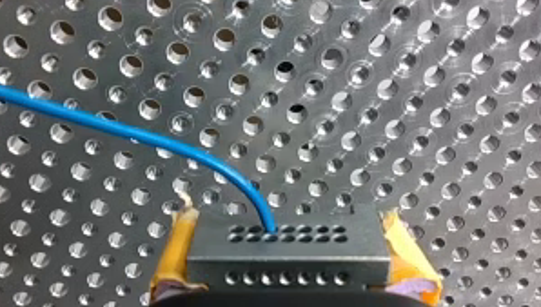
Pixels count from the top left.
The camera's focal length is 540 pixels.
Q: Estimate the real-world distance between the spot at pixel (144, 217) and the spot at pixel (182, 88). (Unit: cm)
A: Roughly 6.9 cm.
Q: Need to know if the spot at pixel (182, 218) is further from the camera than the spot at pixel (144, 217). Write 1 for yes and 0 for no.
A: 0
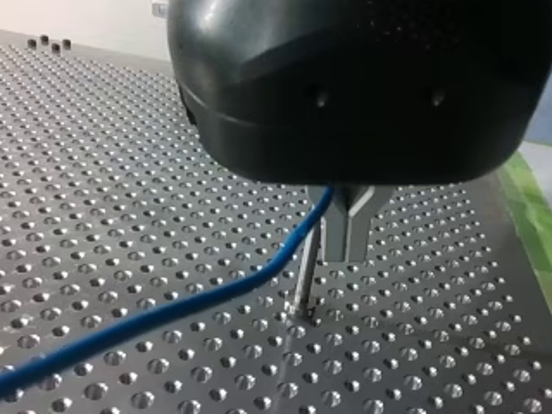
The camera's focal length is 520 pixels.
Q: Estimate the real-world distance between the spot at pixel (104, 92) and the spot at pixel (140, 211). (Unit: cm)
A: Roughly 25.1 cm.
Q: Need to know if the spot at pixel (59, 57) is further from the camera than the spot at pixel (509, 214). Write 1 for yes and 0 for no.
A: 1
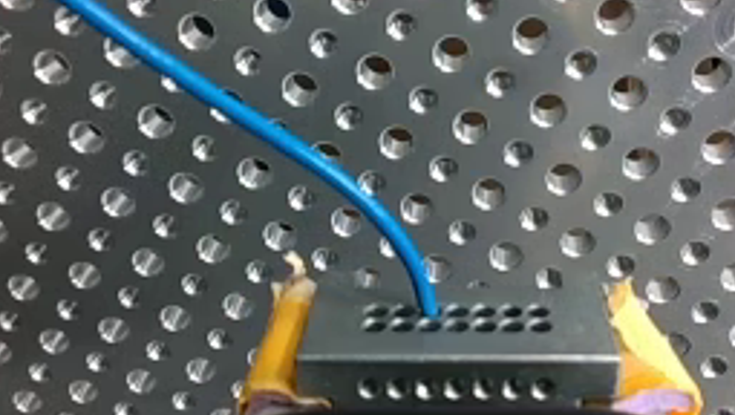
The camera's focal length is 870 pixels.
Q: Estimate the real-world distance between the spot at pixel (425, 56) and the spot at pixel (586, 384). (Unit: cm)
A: Roughly 12.2 cm.
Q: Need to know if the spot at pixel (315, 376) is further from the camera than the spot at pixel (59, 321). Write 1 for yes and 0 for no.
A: 0
